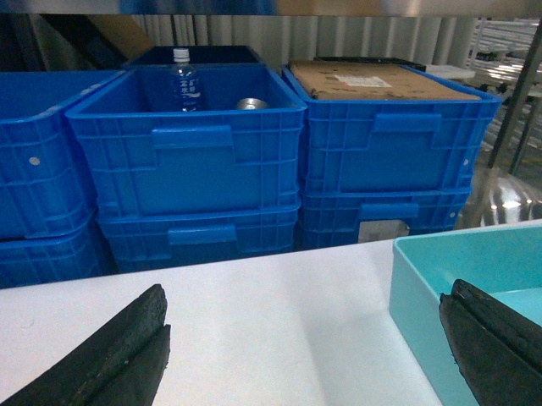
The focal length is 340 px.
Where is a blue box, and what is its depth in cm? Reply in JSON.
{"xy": [163, 161], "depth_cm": 47.8}
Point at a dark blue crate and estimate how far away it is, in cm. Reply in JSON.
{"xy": [164, 241], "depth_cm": 54.2}
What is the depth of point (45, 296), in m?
0.451
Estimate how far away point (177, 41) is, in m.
1.724
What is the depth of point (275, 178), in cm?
52.2
